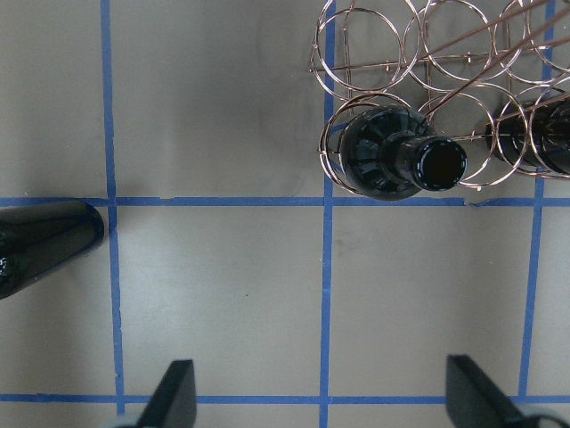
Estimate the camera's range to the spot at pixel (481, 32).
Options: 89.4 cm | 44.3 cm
44.3 cm

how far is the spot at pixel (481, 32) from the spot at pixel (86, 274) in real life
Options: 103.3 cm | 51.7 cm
51.7 cm

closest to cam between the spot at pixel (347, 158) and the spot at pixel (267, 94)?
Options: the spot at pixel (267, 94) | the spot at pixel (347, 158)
the spot at pixel (347, 158)

